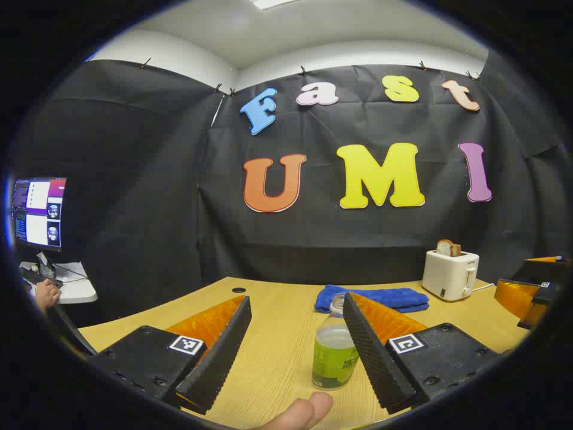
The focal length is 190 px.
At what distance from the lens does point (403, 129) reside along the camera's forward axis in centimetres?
62.3

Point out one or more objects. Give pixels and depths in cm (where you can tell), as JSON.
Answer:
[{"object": "clear water bottle", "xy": [333, 352]}, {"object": "monitor", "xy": [39, 211]}, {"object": "wooden table", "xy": [279, 358], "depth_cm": 26.4}]

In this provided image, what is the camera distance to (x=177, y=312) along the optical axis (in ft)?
1.363

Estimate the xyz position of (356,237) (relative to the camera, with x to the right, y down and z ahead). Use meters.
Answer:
(0.248, 0.090, 0.641)

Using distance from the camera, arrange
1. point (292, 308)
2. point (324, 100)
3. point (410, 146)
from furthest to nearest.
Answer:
point (324, 100) > point (410, 146) > point (292, 308)

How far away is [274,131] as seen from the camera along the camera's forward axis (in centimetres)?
81.8

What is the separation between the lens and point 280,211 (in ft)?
2.440

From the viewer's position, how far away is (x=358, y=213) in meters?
0.651

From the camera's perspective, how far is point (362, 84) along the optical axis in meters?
0.690

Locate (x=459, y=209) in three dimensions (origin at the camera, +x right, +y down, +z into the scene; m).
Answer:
(0.693, -0.032, 0.534)

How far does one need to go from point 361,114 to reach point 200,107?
2.838 ft

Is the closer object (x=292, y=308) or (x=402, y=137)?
(x=292, y=308)

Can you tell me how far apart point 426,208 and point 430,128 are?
0.430 meters

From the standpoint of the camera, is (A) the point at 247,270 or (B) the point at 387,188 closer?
(B) the point at 387,188

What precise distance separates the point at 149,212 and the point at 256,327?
0.610 meters

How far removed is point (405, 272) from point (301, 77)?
1.228 metres

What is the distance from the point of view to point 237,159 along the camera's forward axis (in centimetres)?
84.8

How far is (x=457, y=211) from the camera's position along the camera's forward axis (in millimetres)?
537
